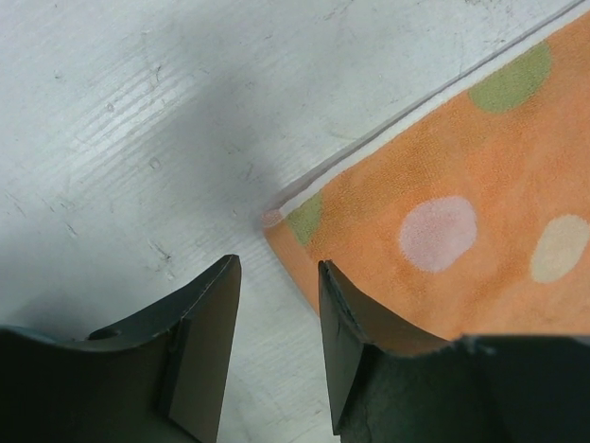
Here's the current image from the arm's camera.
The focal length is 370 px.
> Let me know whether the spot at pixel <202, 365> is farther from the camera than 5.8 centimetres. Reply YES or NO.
YES
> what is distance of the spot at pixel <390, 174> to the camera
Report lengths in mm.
193 millimetres
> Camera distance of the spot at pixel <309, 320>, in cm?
21.6 centimetres
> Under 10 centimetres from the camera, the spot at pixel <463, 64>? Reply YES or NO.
NO
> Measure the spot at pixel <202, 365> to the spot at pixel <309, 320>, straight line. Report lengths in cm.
12.7 centimetres
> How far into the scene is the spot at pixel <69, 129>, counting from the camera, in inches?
6.2 inches
